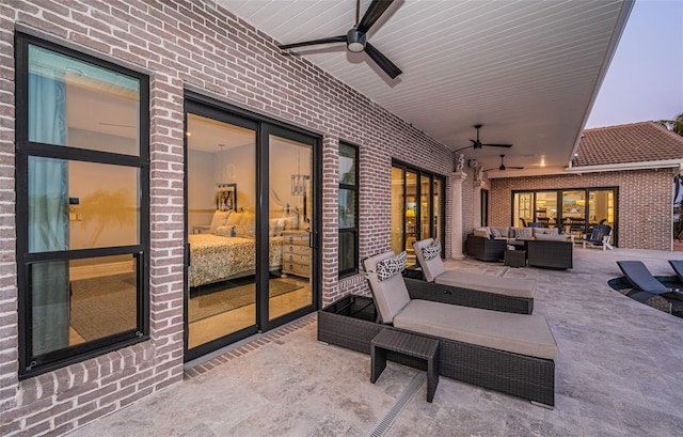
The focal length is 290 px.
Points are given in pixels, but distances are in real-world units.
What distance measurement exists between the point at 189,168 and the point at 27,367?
2.00 metres

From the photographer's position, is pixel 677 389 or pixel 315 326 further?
pixel 315 326

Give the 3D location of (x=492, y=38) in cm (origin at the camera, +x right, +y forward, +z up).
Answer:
(164, 321, 195)

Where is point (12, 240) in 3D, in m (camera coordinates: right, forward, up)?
(-1.95, 1.75, -0.13)

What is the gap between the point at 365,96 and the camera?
4.89m

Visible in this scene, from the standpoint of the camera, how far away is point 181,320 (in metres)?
2.51

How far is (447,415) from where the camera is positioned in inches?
82.2

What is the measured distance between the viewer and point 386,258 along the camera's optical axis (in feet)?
11.2

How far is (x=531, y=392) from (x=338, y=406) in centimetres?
145

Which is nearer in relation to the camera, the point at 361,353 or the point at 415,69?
the point at 361,353

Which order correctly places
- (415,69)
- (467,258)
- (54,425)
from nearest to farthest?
(54,425) → (415,69) → (467,258)

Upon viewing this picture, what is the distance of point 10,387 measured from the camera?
1714 millimetres

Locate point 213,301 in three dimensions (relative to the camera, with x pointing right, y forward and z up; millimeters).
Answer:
(-1657, 3832, -1081)

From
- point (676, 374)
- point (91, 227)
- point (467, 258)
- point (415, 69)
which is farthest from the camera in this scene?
point (467, 258)

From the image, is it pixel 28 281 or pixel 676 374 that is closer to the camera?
pixel 28 281

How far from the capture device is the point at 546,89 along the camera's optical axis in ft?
14.8

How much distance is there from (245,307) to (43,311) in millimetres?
1906

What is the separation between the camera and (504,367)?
229 centimetres

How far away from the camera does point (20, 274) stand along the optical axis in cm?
183

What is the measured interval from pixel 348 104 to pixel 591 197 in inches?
539

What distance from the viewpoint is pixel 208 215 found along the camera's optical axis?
4.18m

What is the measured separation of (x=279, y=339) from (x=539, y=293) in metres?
4.72

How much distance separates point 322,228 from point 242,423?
258cm
